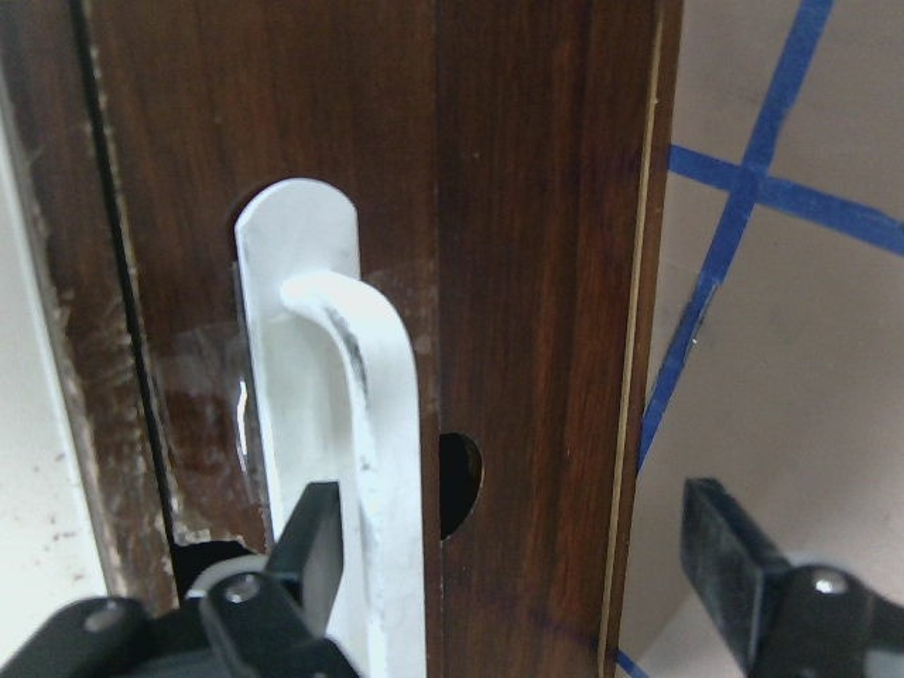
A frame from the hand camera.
> What is the separation between the fingertips and the drawer seen at (538, 284) (cm)?
8.0
> How far should the hand move laterally to line up with the handle seen at (353, 425) (cm)? Use signs: + is right.
-3.3
> camera image wise should i go up or down to be aiming at the handle seen at (353, 425)
up
